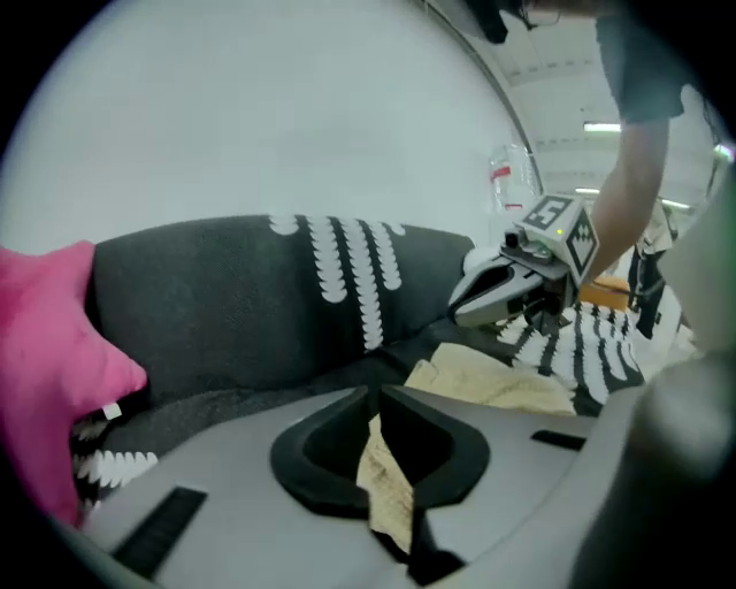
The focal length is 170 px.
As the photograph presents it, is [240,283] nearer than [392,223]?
Yes

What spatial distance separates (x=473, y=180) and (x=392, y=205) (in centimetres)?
64.8

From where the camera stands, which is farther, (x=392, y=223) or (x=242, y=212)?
(x=392, y=223)

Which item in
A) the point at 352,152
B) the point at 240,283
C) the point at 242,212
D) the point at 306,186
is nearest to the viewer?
the point at 240,283

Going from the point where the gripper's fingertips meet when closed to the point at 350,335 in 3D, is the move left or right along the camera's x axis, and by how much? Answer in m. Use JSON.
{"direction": "left", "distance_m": 0.046}

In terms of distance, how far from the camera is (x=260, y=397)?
0.202m

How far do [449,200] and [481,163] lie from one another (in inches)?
22.16

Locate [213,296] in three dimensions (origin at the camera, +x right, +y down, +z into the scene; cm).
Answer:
(-22.6, 0.2, 19.7)

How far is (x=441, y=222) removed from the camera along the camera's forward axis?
595 millimetres

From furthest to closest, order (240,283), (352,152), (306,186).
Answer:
(352,152), (306,186), (240,283)

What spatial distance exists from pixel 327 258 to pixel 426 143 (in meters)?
0.618

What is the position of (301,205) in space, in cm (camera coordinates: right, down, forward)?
(-14.2, -18.4, 31.7)

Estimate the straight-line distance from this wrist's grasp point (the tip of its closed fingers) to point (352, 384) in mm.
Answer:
167

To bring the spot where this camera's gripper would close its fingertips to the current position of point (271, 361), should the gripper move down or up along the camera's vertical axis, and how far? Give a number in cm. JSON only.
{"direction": "down", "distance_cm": 4.9}

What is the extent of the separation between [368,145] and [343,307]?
440mm

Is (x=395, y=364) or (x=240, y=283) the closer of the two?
(x=240, y=283)

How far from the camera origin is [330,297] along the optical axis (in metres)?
0.293

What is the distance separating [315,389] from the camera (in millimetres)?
240

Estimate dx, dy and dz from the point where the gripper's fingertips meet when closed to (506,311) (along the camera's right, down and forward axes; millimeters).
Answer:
(134, -36, 44)

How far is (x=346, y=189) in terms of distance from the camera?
37.1 cm

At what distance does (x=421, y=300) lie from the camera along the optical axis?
41.1 cm

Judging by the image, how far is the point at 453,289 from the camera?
49.4 cm

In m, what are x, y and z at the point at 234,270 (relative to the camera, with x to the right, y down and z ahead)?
(-0.203, -0.036, 0.216)

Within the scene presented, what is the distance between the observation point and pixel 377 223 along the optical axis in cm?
38.8

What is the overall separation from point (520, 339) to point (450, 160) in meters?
0.752

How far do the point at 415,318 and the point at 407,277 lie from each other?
9.7 centimetres

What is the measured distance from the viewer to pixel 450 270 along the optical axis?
1.622 feet
